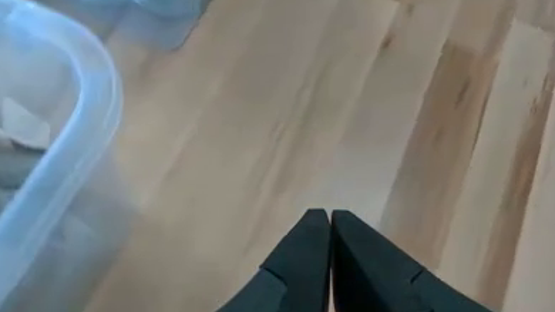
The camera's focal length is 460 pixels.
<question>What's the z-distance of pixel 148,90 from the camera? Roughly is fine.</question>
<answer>approx. 0.32 m</answer>
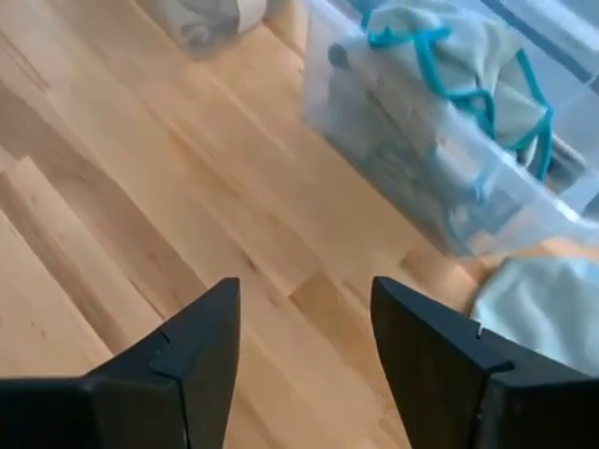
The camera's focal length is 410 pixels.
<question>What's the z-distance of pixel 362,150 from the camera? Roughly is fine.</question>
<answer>approx. 0.36 m</answer>
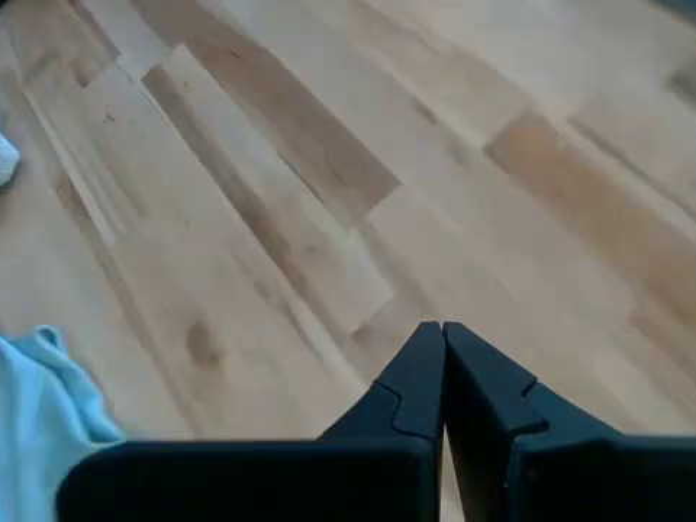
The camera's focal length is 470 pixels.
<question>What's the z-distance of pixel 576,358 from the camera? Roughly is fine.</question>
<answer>approx. 0.21 m</answer>
